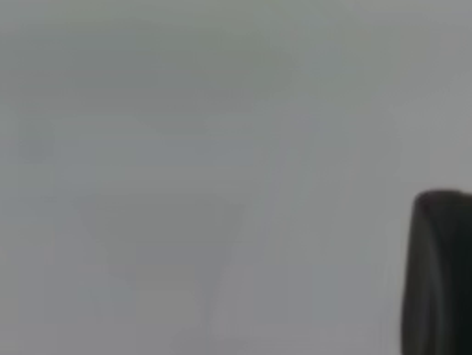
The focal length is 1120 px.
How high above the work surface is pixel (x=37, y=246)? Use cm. 0cm
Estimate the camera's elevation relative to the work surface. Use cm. 46cm
